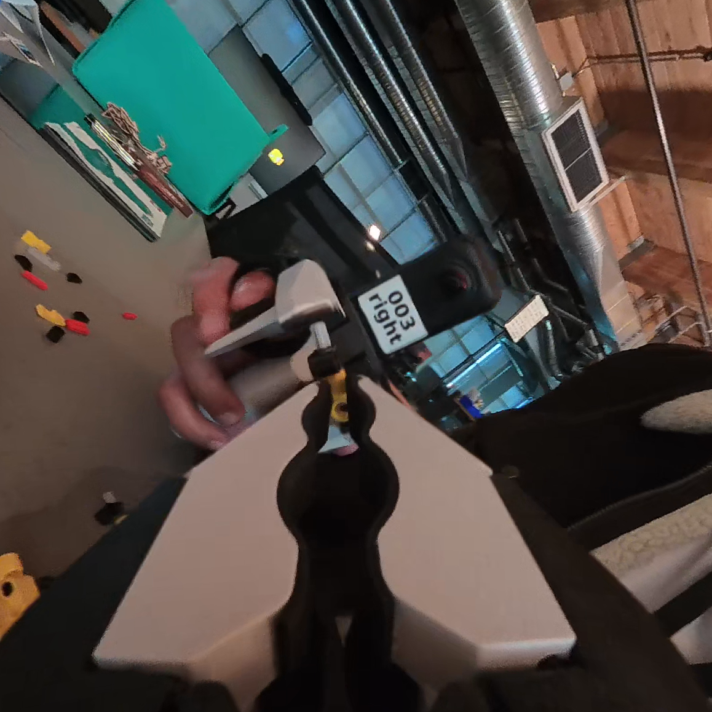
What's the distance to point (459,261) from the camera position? 0.28 m.
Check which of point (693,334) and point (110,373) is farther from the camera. Point (693,334).
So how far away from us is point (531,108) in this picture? 3.84 m.
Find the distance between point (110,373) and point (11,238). 0.12 m.
